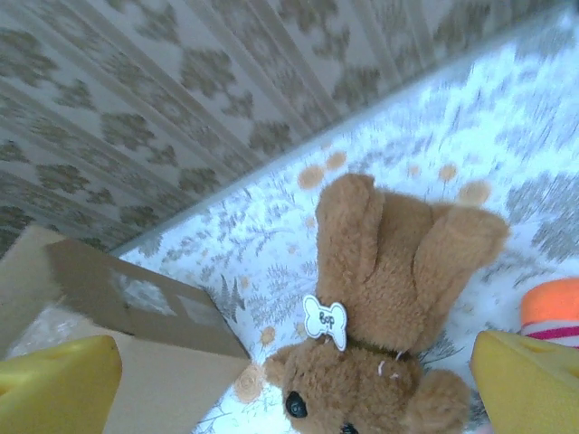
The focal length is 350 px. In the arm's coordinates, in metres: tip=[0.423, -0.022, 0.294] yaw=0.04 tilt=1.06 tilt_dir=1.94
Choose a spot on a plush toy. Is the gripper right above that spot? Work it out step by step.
Plush toy: pixel (399, 257)
Where the gripper would land: (430, 390)
Error right in the image: about -0.006 m
Error up in the image: about 0.094 m
Image right, in the arm's axes = (cos(yaw), sin(yaw)) = (cos(0.04), sin(0.04)) = (0.999, 0.040)
Image up, in the arm's axes = (-sin(yaw), cos(yaw)) = (-0.040, 0.999)
Move = error right * image right + error up * image up = -0.006 * (0.999, 0.040) + 0.094 * (-0.040, 0.999) = (-0.010, 0.094) m
New position = tip + move = (0.423, -0.022) + (-0.010, 0.094) = (0.413, 0.072) m
Length of the move = sqrt((-0.010)^2 + 0.094^2) = 0.095 m
Lined up (within 0.02 m)? 0.095 >= 0.02, so no
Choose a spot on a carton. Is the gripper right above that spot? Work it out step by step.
Carton: pixel (184, 356)
Where the gripper would land: (430, 390)
Error right in the image: about -0.228 m
Error up in the image: about 0.041 m
Image right, in the arm's axes = (cos(yaw), sin(yaw)) = (cos(0.04), sin(0.04)) = (0.999, 0.040)
Image up, in the arm's axes = (-sin(yaw), cos(yaw)) = (-0.040, 0.999)
Move = error right * image right + error up * image up = -0.228 * (0.999, 0.040) + 0.041 * (-0.040, 0.999) = (-0.229, 0.032) m
New position = tip + move = (0.423, -0.022) + (-0.229, 0.032) = (0.194, 0.010) m
Length of the move = sqrt((-0.229)^2 + 0.032^2) = 0.231 m
Lined up (within 0.02 m)? 0.231 >= 0.02, so no
